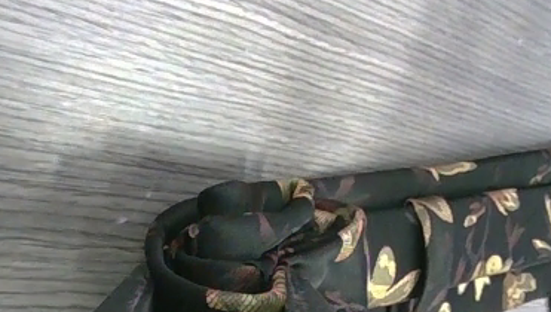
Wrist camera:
Given 40 cm, is the spot at pixel <201, 167> nearer the camera than that? Return a boolean.
=> True
Which one is closer to the lens, the spot at pixel <346, 11> or the spot at pixel <72, 291>, in this image?
=> The spot at pixel <72, 291>.
Are the camera and the spot at pixel <103, 202> more than 7 cm apart? Return a boolean.
=> True
The spot at pixel <216, 266> nearer to the lens than the spot at pixel <358, 202>? Return a boolean.
=> True
I need to know: is the spot at pixel <386, 225> over 40 cm from the camera? Return a boolean.
=> False
Measure how far the spot at pixel <201, 167> and the spot at pixel <386, 225> are from each other.
=> About 6.7 cm.
Give an estimate of the distance between the spot at pixel <103, 202> and the spot at pixel <346, 11>.
=> About 9.0 cm.
